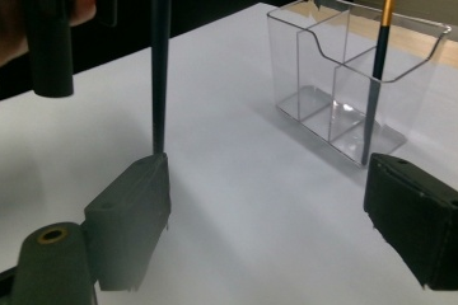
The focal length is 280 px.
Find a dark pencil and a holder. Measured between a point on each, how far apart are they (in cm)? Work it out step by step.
Dark pencil: at (383, 36), depth ~ 20.5 cm
Holder: at (319, 108), depth ~ 24.2 cm
Difference in the image plane ~ 6.2 cm
Depth difference = 24.2 - 20.5 = 3.7 cm
Distance = sqrt(difference in the image plane**2 + depth difference**2) = sqrt(6.2**2 + 3.7**2) = 7.2 cm
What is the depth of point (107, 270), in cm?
6.7
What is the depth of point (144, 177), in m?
0.08
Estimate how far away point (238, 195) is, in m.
0.23
